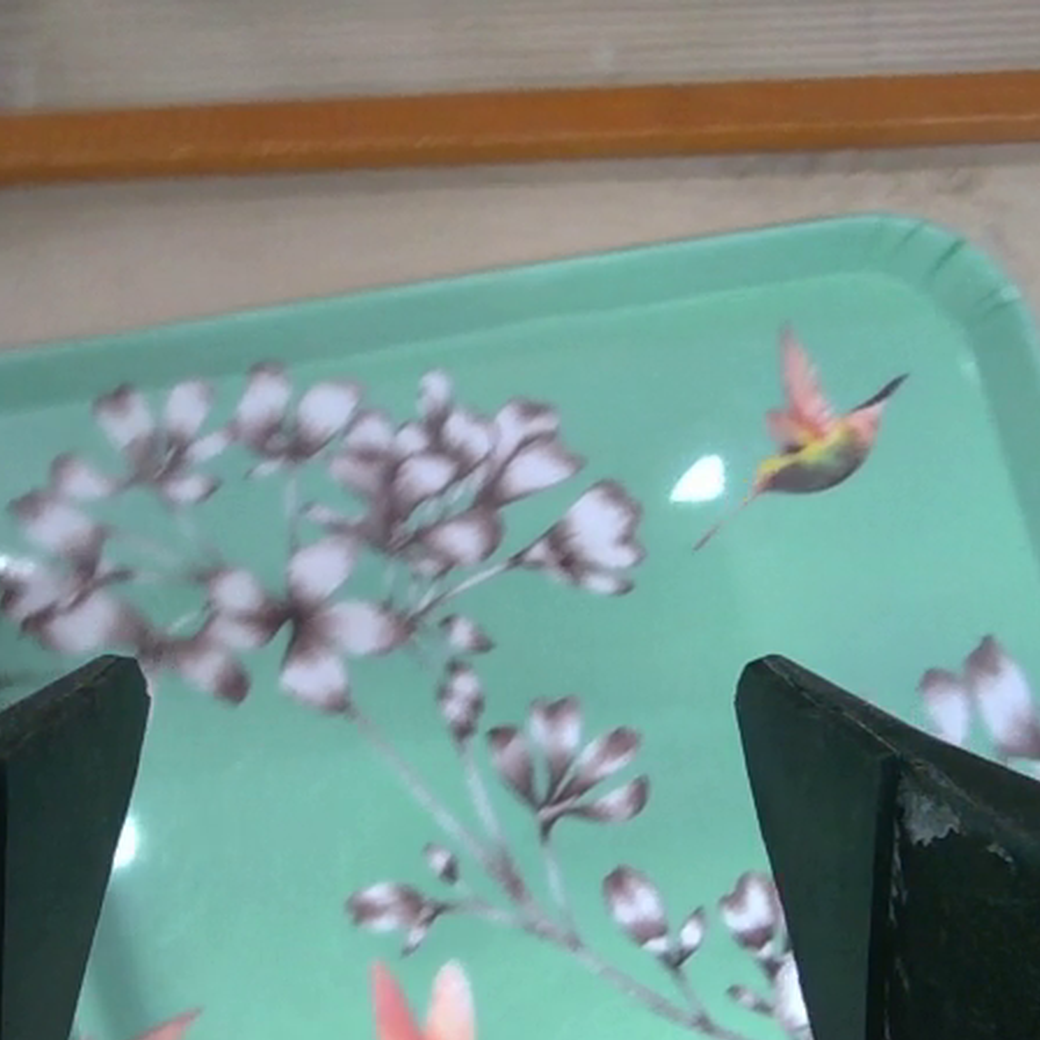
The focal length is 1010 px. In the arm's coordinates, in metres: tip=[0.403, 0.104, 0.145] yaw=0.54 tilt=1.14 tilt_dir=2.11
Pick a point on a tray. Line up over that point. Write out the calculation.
Tray: pixel (442, 836)
Spot straight below the gripper: (442, 743)
Offset right in the image ≈ -0.001 m
Offset up in the image ≈ -0.024 m
Image right, in the arm's axes = (cos(yaw), sin(yaw)) = (cos(0.54), sin(0.54)) = (0.858, 0.514)
Image up, in the arm's axes = (-sin(yaw), cos(yaw)) = (-0.514, 0.858)
Move = offset right × image right + offset up × image up = -0.001 × (0.858, 0.514) + (-0.024) × (-0.514, 0.858) = (0.011, -0.021) m
New position = tip + move = (0.403, 0.104) + (0.011, -0.021) = (0.414, 0.083) m
Length of the move = √(0.011² + (-0.021)²) = 0.024 m
Lined up before the move (within 0.02 m)? 0.024 ≥ 0.02, so no
